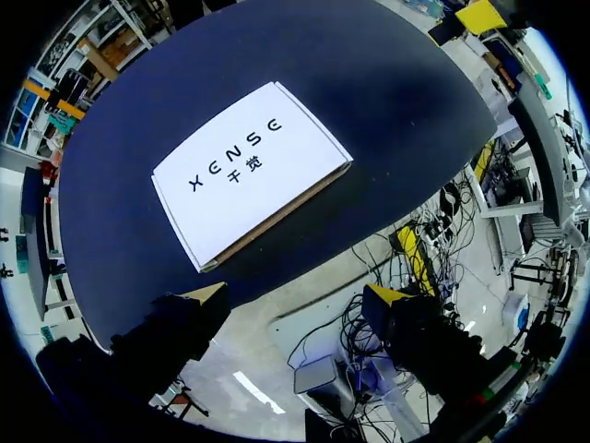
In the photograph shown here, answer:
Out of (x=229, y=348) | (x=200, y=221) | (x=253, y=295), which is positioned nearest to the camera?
(x=200, y=221)

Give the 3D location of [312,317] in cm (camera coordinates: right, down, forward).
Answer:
(7.9, 48.3, 85.1)

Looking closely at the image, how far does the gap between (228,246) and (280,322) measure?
2.715ft

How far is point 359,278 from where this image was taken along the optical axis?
889mm

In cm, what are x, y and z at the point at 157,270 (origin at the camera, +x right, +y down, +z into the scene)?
(-20.1, 7.8, 22.1)

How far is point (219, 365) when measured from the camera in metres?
0.942

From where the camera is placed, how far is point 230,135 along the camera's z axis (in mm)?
192

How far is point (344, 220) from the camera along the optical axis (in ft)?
0.738

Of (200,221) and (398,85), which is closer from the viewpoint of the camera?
(200,221)

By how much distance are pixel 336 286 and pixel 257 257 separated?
82.1 cm

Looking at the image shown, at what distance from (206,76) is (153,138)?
0.139 metres

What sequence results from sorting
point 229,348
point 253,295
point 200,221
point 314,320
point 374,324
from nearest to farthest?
point 374,324 < point 200,221 < point 253,295 < point 314,320 < point 229,348

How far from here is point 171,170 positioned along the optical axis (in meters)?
0.192

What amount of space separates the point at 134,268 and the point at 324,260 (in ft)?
0.960

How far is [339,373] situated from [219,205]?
943 mm

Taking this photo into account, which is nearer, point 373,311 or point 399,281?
point 373,311

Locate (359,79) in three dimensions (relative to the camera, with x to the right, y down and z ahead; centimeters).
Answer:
(9.7, -21.4, 23.8)

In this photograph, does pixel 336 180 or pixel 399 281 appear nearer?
pixel 336 180

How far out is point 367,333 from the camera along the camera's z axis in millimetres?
810

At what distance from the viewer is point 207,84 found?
0.242 m

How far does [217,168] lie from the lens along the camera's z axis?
0.621ft

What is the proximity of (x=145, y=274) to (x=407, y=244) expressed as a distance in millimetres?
1103

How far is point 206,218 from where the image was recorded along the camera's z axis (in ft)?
0.608
